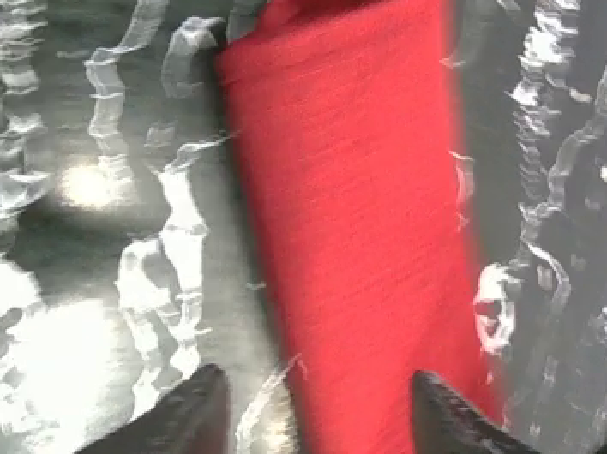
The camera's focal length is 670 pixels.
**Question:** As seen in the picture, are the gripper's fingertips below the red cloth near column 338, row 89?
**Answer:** yes

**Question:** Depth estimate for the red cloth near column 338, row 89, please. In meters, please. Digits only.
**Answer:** 0.232

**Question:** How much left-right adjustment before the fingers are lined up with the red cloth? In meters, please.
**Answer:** right 0.003

